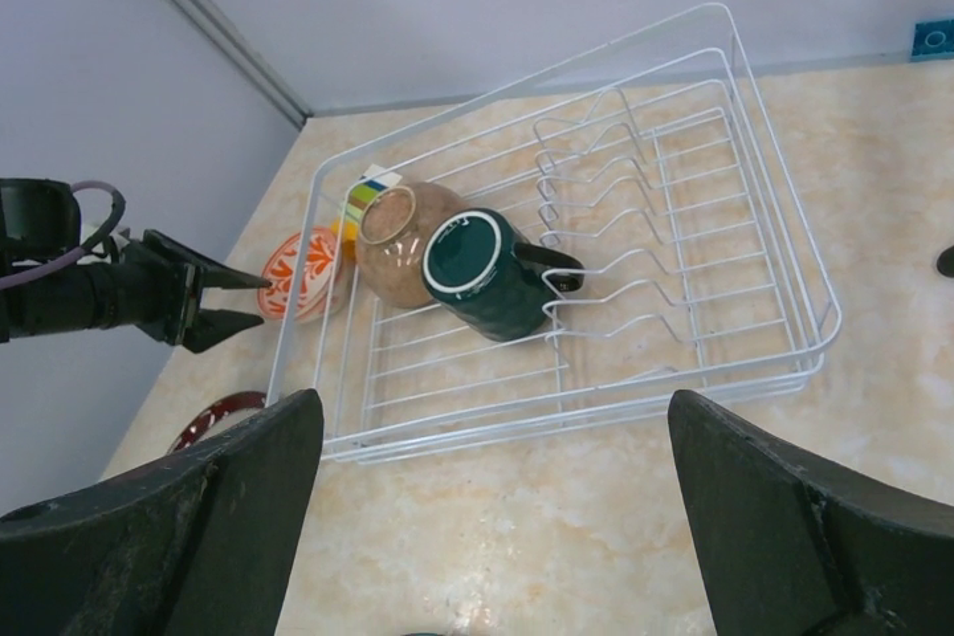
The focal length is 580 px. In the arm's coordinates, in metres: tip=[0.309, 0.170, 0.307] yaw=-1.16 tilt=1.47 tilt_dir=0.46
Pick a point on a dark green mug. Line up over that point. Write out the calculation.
Dark green mug: pixel (485, 265)
Spot straight below the gripper: (690, 579)
Gap right in the picture ≈ -0.094 m
Gap up in the picture ≈ 0.203 m
Picture right, in the arm's axes = (cos(yaw), sin(yaw)) = (cos(-1.16), sin(-1.16)) = (0.399, -0.917)
Picture up, in the arm's axes = (-sin(yaw), cos(yaw)) = (0.917, 0.399)
Move = gap right × picture right + gap up × picture up = -0.094 × (0.399, -0.917) + 0.203 × (0.917, 0.399) = (0.149, 0.167) m
New position = tip + move = (0.309, 0.170) + (0.149, 0.167) = (0.458, 0.337) m
Distance to move = √(0.149² + 0.167²) = 0.224 m
Lined up to begin with (within 0.02 m)? 0.224 ≥ 0.02, so no
